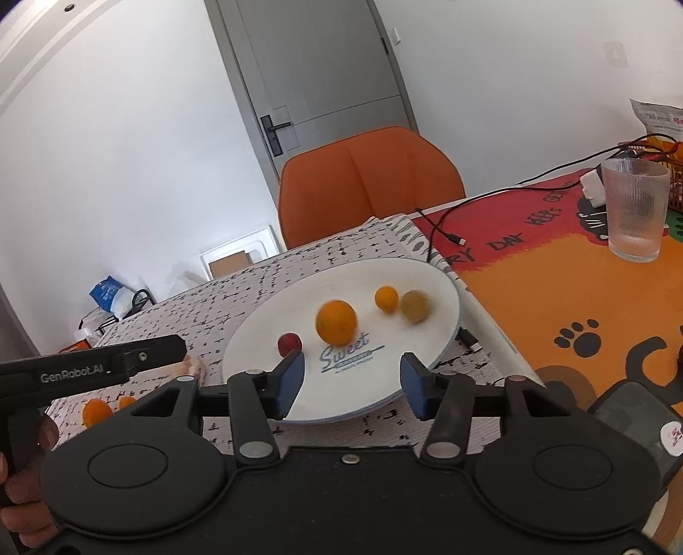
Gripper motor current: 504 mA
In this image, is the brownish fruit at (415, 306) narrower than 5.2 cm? Yes.
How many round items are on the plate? There are four round items on the plate.
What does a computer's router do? A router passes data between networks, such as between a home network and the internet.
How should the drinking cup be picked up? Grip it gently around the sides and keep it upright, so it doesn't slip, crack or spill.
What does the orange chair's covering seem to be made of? It seems to be leather or imitation leather.
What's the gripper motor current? The gripper motor current is 504 mA.
